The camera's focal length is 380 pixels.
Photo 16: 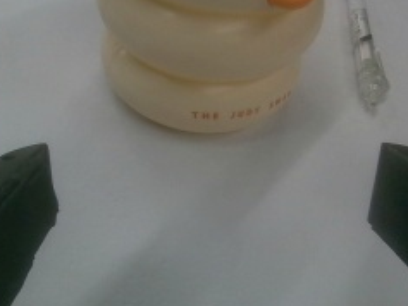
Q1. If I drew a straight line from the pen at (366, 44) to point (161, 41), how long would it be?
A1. Approximately 16.0 cm

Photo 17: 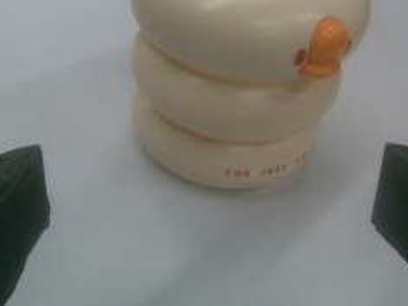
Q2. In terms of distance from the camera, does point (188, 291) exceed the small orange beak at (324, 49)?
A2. Yes

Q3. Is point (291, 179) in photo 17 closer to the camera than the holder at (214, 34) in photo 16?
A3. No

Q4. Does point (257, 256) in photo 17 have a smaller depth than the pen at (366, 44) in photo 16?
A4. Yes

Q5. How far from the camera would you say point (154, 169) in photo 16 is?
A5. Approximately 17.3 cm

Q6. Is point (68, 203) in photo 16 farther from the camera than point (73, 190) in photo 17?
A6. No

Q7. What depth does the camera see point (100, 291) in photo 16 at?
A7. Approximately 13.7 cm

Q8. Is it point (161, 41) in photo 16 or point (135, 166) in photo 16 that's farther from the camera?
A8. Point (135, 166) in photo 16

